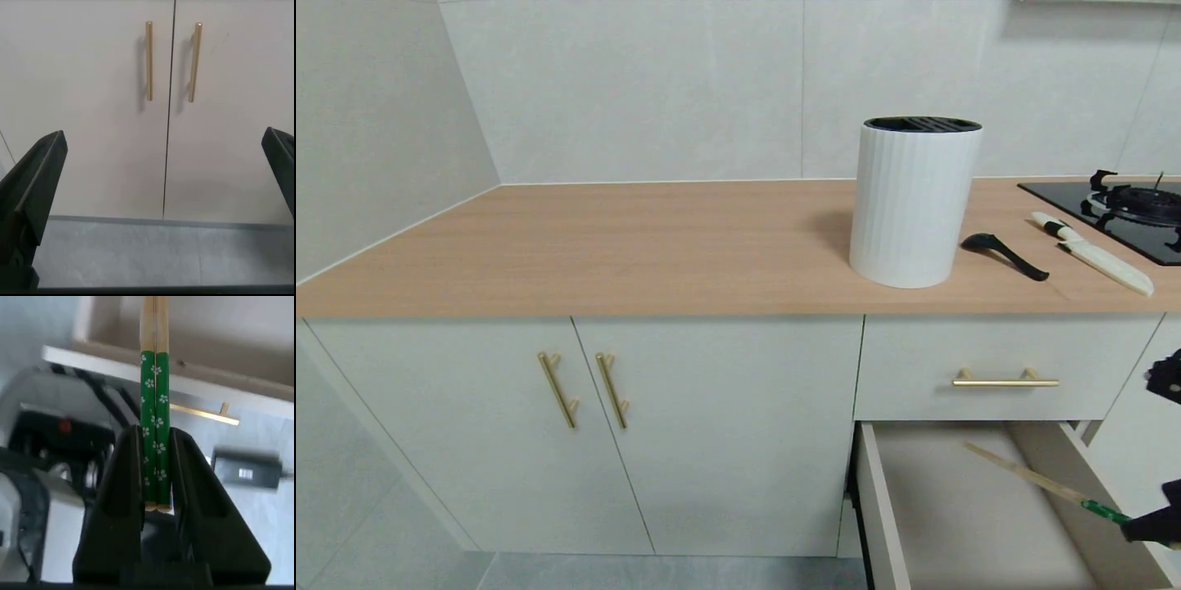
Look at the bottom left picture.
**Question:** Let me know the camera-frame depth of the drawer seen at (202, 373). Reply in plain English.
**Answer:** Along the camera's viewing axis, the drawer seen at (202, 373) is 13.1 inches out.

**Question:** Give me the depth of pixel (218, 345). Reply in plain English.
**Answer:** In this image, the depth of pixel (218, 345) is roughly 17.4 inches.

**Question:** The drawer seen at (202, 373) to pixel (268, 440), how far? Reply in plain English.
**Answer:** Taking depth into account, the drawer seen at (202, 373) and pixel (268, 440) are 23.3 inches apart.

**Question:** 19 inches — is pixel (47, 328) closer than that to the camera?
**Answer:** no

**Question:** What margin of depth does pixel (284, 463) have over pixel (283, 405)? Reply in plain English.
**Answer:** The depth offset of pixel (284, 463) relative to pixel (283, 405) is 20.7 inches.

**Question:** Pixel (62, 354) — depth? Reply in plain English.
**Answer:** Relative to the camera, pixel (62, 354) sits at a depth of 12.4 inches.

